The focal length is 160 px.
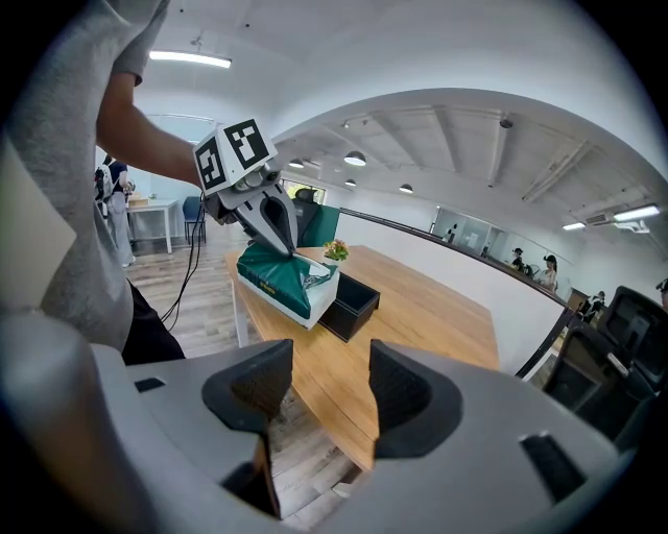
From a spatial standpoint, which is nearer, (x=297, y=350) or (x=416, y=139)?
(x=297, y=350)

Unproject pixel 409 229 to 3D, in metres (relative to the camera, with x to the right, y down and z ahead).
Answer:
(0.524, -0.242, 1.058)

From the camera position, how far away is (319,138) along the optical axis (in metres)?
4.400

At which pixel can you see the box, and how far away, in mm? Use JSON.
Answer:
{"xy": [353, 300], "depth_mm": 450}

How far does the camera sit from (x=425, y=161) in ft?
14.784

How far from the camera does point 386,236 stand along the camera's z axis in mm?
1173

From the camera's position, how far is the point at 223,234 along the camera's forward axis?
3119 mm

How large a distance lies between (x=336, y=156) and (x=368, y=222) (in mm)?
5535

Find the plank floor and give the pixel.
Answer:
(304, 458)

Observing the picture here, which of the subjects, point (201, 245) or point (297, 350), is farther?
point (201, 245)

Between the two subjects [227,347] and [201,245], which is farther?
[201,245]

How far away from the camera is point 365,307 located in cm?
33.4

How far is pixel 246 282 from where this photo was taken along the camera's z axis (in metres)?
0.221

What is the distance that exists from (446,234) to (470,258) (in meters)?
5.934

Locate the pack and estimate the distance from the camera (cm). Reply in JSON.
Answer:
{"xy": [280, 276], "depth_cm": 20.8}

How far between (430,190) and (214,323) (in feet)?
22.711

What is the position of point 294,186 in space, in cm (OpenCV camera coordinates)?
(-154.3, -290.1, 545.5)

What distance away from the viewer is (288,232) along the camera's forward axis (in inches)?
9.31

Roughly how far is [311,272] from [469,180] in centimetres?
681.7

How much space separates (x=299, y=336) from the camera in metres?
0.329
